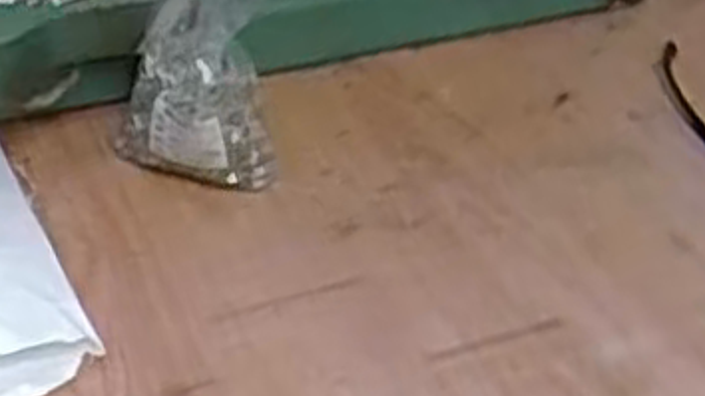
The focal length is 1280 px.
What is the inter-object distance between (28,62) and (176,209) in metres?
0.096

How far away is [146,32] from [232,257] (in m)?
0.120

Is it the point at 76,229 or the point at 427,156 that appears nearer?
the point at 76,229

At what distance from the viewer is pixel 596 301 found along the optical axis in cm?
54.4

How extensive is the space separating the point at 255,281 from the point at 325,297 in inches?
1.21

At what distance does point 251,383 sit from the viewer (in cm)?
49.7

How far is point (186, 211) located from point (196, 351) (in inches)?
3.82

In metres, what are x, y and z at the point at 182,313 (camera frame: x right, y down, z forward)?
(-0.071, 0.048, 0.526)

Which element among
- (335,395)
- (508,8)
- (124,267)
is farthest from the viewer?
(508,8)

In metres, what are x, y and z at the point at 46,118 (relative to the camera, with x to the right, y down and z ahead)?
(-0.154, -0.040, 0.633)

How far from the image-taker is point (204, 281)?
543 millimetres

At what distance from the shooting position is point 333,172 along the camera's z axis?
0.609 m

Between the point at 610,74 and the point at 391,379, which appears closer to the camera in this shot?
the point at 391,379

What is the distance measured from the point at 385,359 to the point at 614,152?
18.6cm

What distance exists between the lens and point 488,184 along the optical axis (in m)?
0.607

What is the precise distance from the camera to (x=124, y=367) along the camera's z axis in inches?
19.71

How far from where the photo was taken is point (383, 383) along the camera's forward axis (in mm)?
501

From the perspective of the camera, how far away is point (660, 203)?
1.973ft

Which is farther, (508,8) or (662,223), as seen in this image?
(508,8)

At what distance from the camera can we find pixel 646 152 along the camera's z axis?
631 mm

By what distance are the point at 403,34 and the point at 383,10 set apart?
2.2 cm

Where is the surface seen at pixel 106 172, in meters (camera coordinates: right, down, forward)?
(-0.118, -0.013, 0.608)

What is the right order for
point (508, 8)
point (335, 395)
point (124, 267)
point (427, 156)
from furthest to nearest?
1. point (508, 8)
2. point (427, 156)
3. point (124, 267)
4. point (335, 395)
